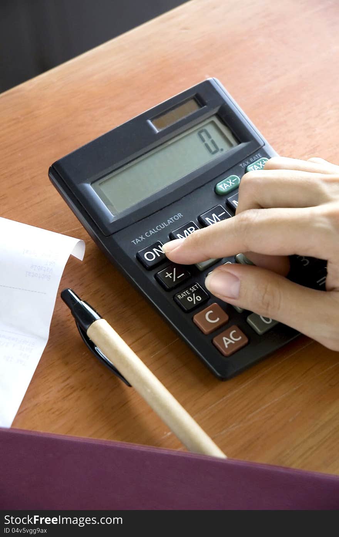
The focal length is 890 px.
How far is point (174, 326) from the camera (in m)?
0.40
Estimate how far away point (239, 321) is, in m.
0.40
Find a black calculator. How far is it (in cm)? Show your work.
Location: (177, 203)
Endpoints: (139, 117), (240, 370)
Span in the image = √((240 − 139)² + (370 − 117)²) = 272 px
True span ≈ 13.2 cm
Depth = focal length × true span / span in the image = 890 × 13.2 / 272 = 43.2 cm
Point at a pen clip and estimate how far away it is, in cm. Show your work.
Location: (100, 354)
Endpoints: (75, 322), (130, 386)
Span in the image = √((130 − 75)² + (386 − 322)²) = 84 px
True span ≈ 3.8 cm
Depth = focal length × true span / span in the image = 890 × 3.8 / 84 = 40.3 cm
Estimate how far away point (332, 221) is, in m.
0.38
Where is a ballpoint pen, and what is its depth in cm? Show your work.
Location: (136, 374)
Endpoints: (61, 293), (224, 458)
Span in the image = √((224 − 61)² + (458 − 293)²) = 232 px
True span ≈ 9.7 cm
Depth = focal length × true span / span in the image = 890 × 9.7 / 232 = 37.2 cm
